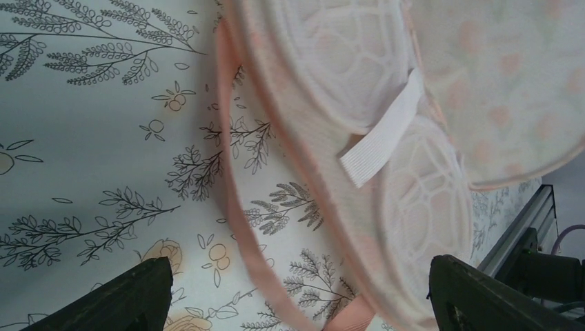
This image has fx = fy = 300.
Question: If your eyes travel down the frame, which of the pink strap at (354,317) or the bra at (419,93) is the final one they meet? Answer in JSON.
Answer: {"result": "the pink strap"}

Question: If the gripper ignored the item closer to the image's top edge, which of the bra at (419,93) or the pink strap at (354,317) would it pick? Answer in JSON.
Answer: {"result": "the pink strap"}

